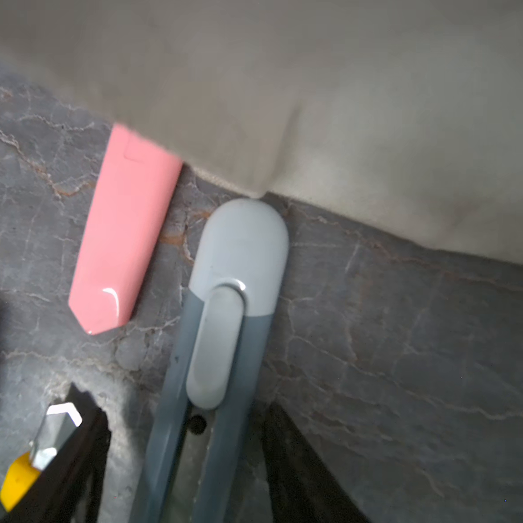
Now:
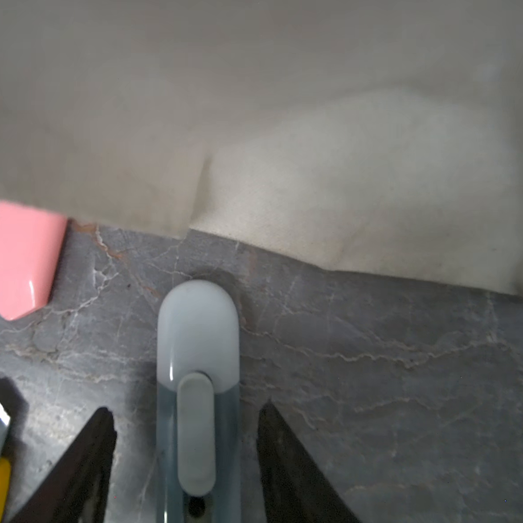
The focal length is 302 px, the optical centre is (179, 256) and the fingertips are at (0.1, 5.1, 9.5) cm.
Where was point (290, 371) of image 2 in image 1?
[412, 423]
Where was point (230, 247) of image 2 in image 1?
[339, 268]
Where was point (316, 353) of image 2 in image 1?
[447, 404]
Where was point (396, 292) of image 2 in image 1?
out of view
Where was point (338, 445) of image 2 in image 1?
[475, 522]
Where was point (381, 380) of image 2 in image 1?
out of view
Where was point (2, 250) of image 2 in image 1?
[90, 252]
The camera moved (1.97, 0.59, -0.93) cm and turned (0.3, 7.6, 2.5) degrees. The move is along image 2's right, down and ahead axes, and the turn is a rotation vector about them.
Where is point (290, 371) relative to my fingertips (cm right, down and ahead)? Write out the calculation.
In image 1: (412, 423)
Lens distortion: small
Corrected for the turn = (412, 423) rotated by (-0.3, -7.6, -2.5) degrees = (360, 402)
Shift in x = 360 - 290 = 70 px
Pixels from centre = 360 - 179 = 181 px
Depth = (focal length * move right - pixels from centre * move ahead) / shift = (302 * 1.97 - 181 * (-0.93)) / 70 = (594.94 - (-168.33)) / 70 = 763.27 / 70 = 10.9 cm
Right of the camera ~ 4.0 cm
Down from the camera ~ 3.9 cm
From the fingertips = (right, down, depth) - fingertips = (4.0, 3.9, 10.9) - (0.1, 5.1, 9.5) = (3.9, -1.2, 1.4) cm
Would the fingertips close on that exact spot? no
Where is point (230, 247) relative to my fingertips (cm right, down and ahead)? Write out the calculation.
In image 1: (339, 268)
Lens distortion: small
Corrected for the turn = (339, 268) rotated by (-0.3, -7.6, -2.5) degrees = (291, 263)
Shift in x = 291 - 230 = 61 px
Pixels from centre = 291 - 179 = 112 px
Depth = (focal length * move right - pixels from centre * move ahead) / shift = (302 * 1.97 - 112 * (-0.93)) / 61 = (594.94 - (-104.16)) / 61 = 699.1 / 61 = 11.5 cm
Right of the camera = (x - centre x) * depth / focal length = (230 - 179) * 11.5 / 302 = 1.9 cm
Down from the camera = (y - centre y) * depth / focal length = (247 - 256) * 11.5 / 302 = -0.3 cm
From the fingertips = (right, down, depth) - fingertips = (1.9, -0.3, 11.5) - (0.1, 5.1, 9.5) = (1.8, -5.4, 2.0) cm
Would the fingertips close on that exact spot? no
